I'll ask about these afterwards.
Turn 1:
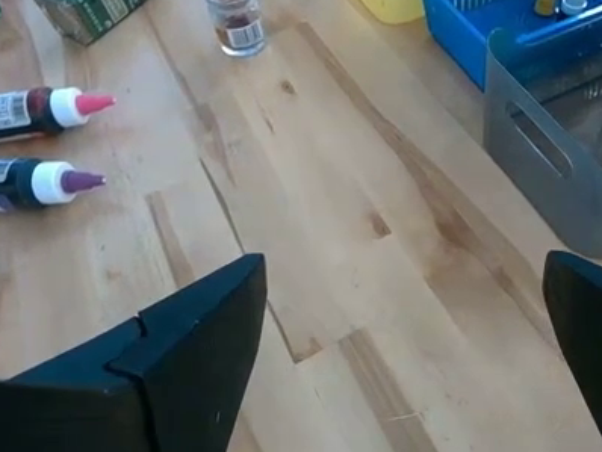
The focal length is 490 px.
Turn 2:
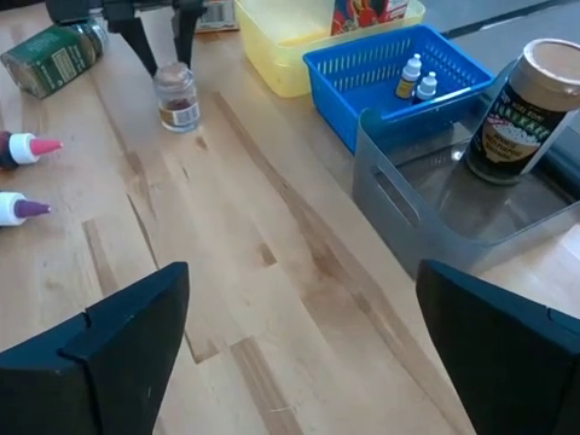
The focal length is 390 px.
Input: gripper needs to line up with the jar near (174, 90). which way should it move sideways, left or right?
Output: left
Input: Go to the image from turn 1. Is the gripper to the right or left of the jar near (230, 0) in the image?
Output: right
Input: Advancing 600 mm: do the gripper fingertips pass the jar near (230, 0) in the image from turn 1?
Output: yes
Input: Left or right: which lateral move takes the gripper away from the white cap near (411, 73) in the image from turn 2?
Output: left
